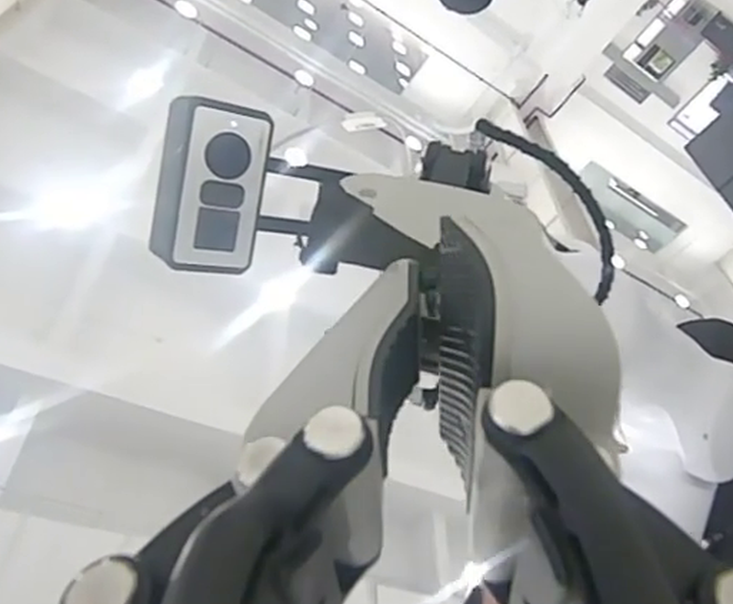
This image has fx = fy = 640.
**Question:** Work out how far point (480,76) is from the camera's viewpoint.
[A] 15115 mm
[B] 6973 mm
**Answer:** B

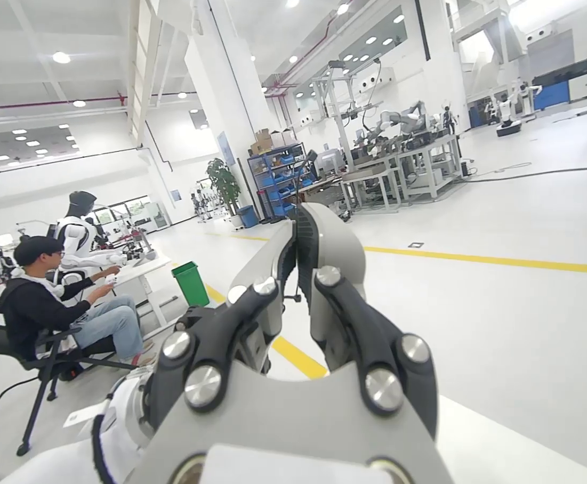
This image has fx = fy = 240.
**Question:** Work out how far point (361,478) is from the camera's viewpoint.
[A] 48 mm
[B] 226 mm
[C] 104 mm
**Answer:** A

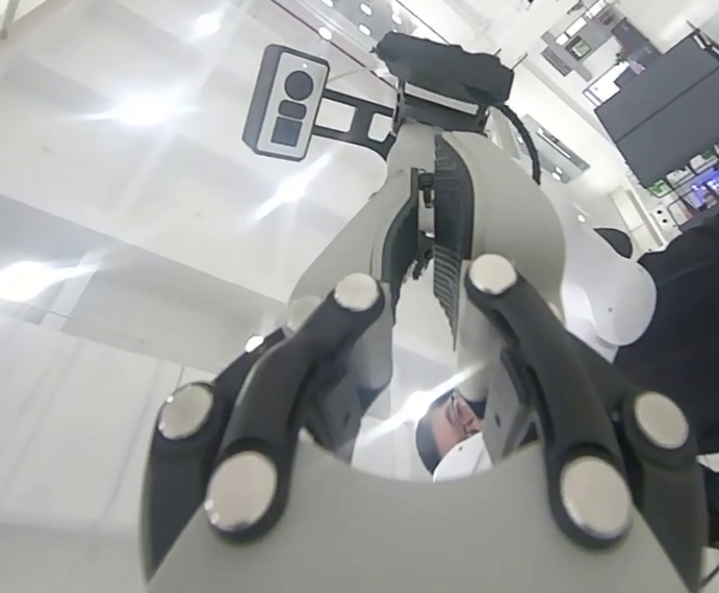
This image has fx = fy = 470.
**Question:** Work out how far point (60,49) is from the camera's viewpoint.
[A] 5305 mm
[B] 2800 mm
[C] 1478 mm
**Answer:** A

